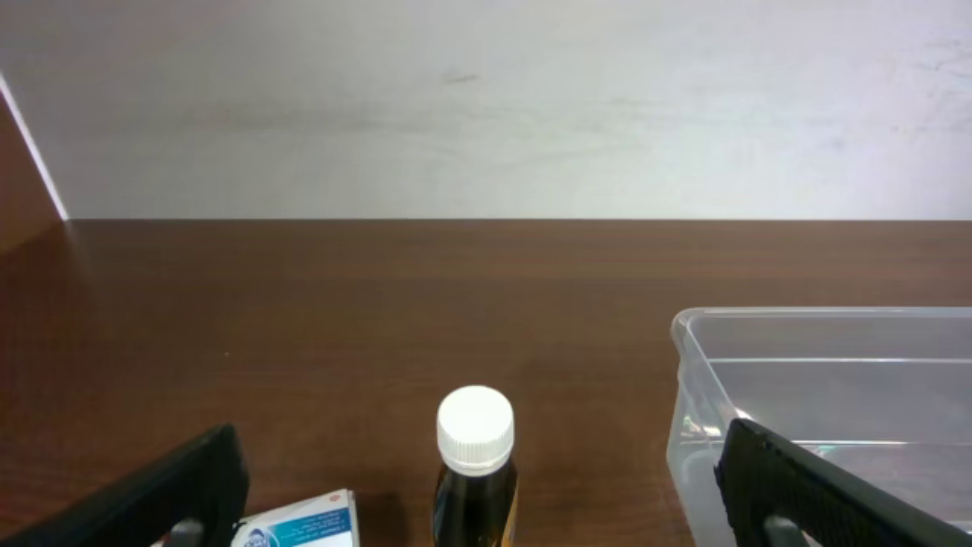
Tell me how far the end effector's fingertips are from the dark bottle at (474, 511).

around 4.3 in

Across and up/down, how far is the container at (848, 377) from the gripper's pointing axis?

right: 8.3 in, down: 4.2 in

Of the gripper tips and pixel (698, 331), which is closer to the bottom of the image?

the gripper tips

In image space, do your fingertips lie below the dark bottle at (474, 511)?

no

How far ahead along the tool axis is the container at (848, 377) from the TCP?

around 6.2 in

